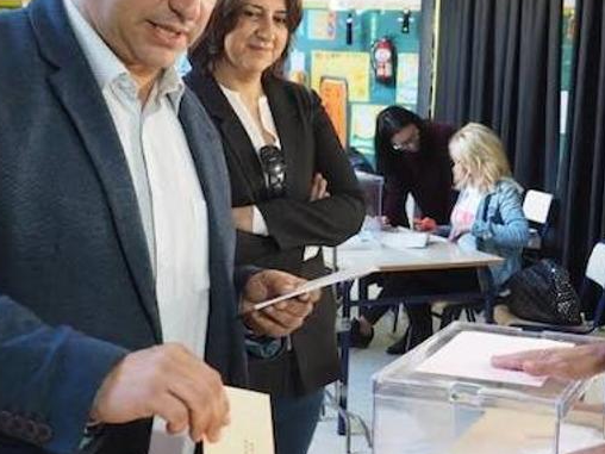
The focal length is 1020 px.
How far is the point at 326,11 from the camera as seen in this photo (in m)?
10.2

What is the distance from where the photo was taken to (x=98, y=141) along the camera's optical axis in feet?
3.67

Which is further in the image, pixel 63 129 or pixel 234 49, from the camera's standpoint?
pixel 234 49

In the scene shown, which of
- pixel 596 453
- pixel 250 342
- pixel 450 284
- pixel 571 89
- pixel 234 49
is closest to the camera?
pixel 596 453

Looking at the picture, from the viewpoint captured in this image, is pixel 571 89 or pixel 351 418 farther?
pixel 571 89

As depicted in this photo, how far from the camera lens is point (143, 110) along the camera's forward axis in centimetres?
126

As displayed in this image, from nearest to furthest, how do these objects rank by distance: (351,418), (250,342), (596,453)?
(596,453) → (250,342) → (351,418)

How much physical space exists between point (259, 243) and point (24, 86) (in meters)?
1.12

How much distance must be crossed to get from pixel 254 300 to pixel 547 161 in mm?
5112

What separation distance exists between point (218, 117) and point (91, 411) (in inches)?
50.6

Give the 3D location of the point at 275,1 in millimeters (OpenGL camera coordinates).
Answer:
(-55, 487, -2239)

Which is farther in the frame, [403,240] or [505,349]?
[403,240]

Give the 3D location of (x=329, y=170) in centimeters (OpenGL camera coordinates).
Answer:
(6, 13, -237)

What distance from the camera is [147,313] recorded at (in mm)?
1131

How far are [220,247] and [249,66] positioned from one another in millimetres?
998

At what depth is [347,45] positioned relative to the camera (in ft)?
33.4

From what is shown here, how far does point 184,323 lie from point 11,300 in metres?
0.30

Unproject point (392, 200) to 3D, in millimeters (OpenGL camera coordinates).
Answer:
(531, 153, -5951)

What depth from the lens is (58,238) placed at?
1.08 meters

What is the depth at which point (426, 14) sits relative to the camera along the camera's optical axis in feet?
24.4

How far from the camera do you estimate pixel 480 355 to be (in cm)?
158

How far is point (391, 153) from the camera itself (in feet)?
19.5

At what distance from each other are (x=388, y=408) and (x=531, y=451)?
9.8 inches
